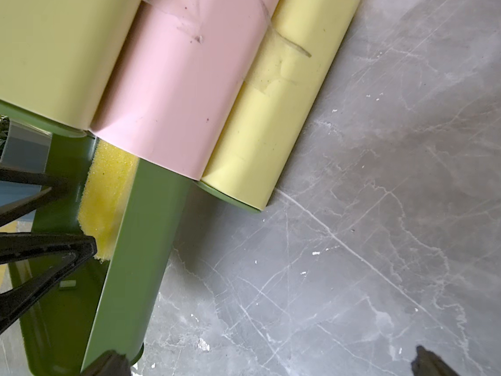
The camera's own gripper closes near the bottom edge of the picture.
With respect to the gripper tips, the lateral displacement of the yellow sponge located at (x=103, y=197) is 139 mm to the left.
Along the gripper's pointing direction, the yellow sponge located at (x=103, y=197) lies ahead of the fingertips by 167 mm.
